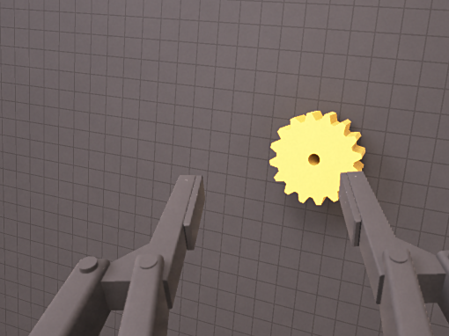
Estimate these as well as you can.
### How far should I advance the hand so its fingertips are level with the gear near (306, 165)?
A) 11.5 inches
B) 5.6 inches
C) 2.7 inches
C

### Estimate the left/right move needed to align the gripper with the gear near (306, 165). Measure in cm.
2.0 centimeters to the right

